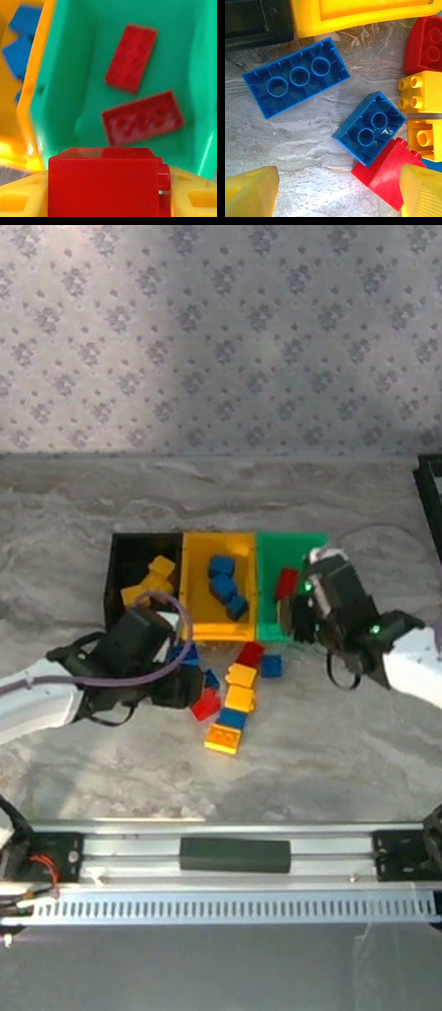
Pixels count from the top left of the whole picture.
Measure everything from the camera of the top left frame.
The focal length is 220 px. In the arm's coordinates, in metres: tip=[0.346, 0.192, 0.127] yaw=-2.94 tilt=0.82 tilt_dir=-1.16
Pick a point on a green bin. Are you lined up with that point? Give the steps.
Green bin: at (215, 46)
Spot straight below the gripper: (108, 180)
Offset right in the image ~ 0.061 m
Offset up in the image ~ 0.075 m
Image right, in the arm's axes = (cos(yaw), sin(yaw)) = (cos(-2.94), sin(-2.94)) = (-0.980, -0.200)
Image up, in the arm's axes = (-sin(yaw), cos(yaw)) = (0.200, -0.980)
Move = offset right * image right + offset up * image up = 0.061 * (-0.980, -0.200) + 0.075 * (0.200, -0.980) = (-0.045, -0.086) m
Target = tip + move = (0.346, 0.192) + (-0.045, -0.086) = (0.301, 0.106) m
Length of the move = sqrt((-0.045)**2 + (-0.086)**2) = 0.097 m
Lined up (within 0.02 m)? 0.097 >= 0.02, so no
